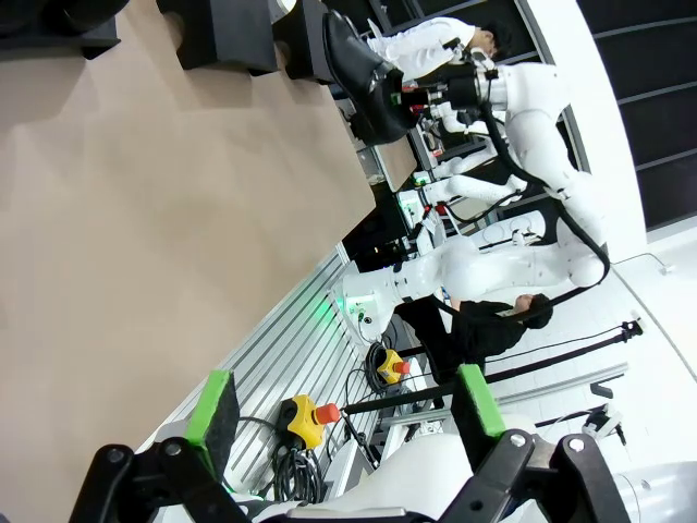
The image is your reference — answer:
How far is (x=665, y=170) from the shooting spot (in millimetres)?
3123

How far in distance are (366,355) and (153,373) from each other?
82.2cm

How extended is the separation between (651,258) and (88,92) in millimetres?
4330

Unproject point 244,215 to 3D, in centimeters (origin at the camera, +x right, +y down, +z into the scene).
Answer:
(-15.3, -7.7, 56.7)

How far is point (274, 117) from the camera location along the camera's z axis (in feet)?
2.450

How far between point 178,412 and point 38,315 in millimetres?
311

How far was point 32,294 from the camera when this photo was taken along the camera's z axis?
0.248 m

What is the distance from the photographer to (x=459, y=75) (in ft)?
2.068

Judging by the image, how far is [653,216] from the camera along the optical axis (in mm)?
3317

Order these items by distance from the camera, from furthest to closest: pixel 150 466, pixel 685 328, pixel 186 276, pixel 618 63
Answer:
pixel 618 63, pixel 685 328, pixel 186 276, pixel 150 466

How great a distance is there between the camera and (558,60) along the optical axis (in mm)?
3202

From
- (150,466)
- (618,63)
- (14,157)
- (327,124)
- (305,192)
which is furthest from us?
(618,63)

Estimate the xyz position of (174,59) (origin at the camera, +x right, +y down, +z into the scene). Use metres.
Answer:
(-0.258, -0.310, 0.492)

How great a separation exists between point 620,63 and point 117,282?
4.507 metres

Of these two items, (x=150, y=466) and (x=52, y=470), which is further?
(x=52, y=470)

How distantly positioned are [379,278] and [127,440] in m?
0.852

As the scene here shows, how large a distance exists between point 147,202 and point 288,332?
19.04 inches

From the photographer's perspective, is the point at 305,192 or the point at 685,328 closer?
the point at 305,192

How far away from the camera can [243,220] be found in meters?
0.562

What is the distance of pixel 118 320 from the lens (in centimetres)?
32.5

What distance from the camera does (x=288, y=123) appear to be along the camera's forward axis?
0.797 m

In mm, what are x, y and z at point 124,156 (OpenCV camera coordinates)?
(-248, -124, 379)

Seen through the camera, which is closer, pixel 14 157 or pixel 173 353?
pixel 14 157
